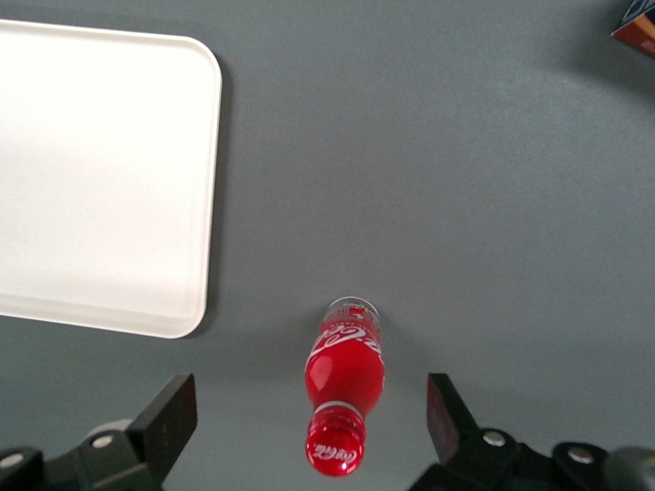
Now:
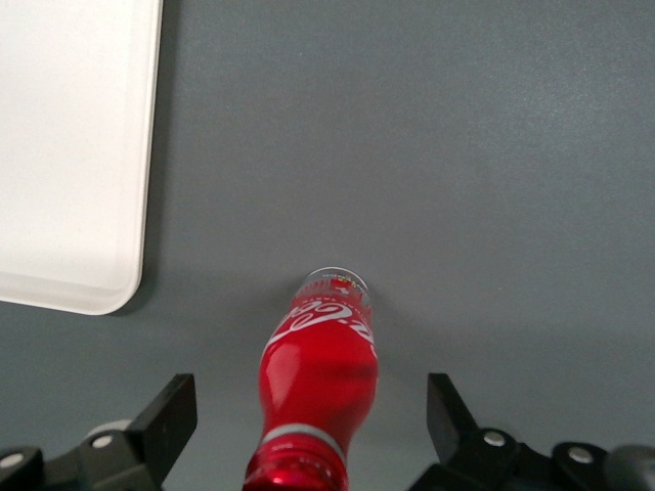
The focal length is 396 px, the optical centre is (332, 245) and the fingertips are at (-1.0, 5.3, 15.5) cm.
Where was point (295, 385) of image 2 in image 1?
[331, 381]
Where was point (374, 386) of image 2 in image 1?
[381, 383]
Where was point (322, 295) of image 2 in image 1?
[344, 320]
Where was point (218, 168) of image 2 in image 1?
[261, 224]
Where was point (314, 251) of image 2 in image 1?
[335, 284]
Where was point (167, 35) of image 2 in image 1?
[223, 131]
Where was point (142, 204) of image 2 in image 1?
[207, 254]
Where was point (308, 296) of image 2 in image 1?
[334, 321]
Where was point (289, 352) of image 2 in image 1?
[325, 361]
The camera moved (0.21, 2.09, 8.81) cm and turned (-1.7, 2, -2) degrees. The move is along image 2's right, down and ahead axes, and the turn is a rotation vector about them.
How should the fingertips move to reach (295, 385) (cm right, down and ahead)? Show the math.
Match in image 1: (331, 381)
Lens distortion: small
Corrected for the turn = (331, 381) rotated by (1.7, -2, 2) degrees = (313, 368)
Shift in x = 313 - 295 = 18 px
Pixels from centre = 313 - 332 = -19 px
Depth = (focal length · move right - pixels from centre · move ahead) / shift = (396 · 0.21 - (-19) · 8.81) / 18 = (83.16 - (-167.39)) / 18 = 250.55 / 18 = 13.9 cm
Right of the camera = (x - centre x) · depth / focal length = (295 - 332) · 13.9 / 396 = -1.3 cm
Down from the camera = (y - centre y) · depth / focal length = (385 - 245) · 13.9 / 396 = 4.9 cm
From the fingertips = (right, down, depth) - fingertips = (-1.3, 4.9, 13.9) - (-1.0, 5.3, 15.5) = (-0.3, -0.4, -1.6) cm
Between the fingers? yes
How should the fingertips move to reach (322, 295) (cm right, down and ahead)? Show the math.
Match in image 1: (344, 320)
Lens distortion: small
Corrected for the turn = (344, 320) rotated by (1.7, -2, 2) degrees = (328, 308)
Shift in y = 308 - 295 = 13 px
Pixels from centre = 308 - 245 = 63 px
Depth = (focal length · move down - pixels from centre · move ahead) / shift = (396 · 2.09 - 63 · 8.81) / 13 = (827.64 - 555.03) / 13 = 272.61 / 13 = 21.0 cm
Right of the camera = (x - centre x) · depth / focal length = (322 - 332) · 21.0 / 396 = -0.5 cm
Down from the camera = (y - centre y) · depth / focal length = (295 - 245) · 21.0 / 396 = 2.7 cm
From the fingertips = (right, down, depth) - fingertips = (-0.5, 2.7, 21.0) - (-1.0, 5.3, 15.5) = (0.5, -2.6, 5.5) cm
Between the fingers? no
